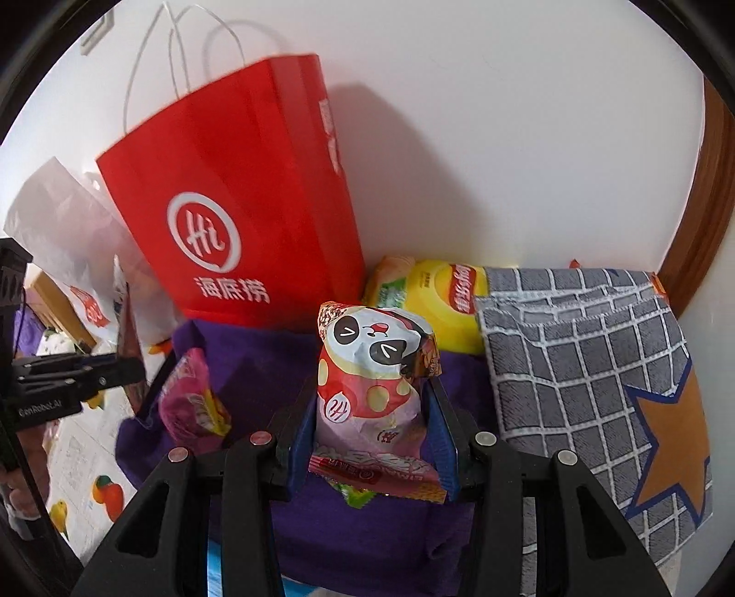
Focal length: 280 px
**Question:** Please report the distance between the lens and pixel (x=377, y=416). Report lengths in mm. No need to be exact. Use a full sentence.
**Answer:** The camera is separated from pixel (x=377, y=416) by 94 mm.

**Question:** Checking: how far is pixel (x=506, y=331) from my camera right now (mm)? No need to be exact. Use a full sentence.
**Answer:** Pixel (x=506, y=331) is at a depth of 216 mm.

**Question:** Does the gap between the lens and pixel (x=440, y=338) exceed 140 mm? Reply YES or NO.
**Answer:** YES.

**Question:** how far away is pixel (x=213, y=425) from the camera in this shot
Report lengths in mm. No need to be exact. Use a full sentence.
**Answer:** Relative to the camera, pixel (x=213, y=425) sits at a depth of 199 mm.

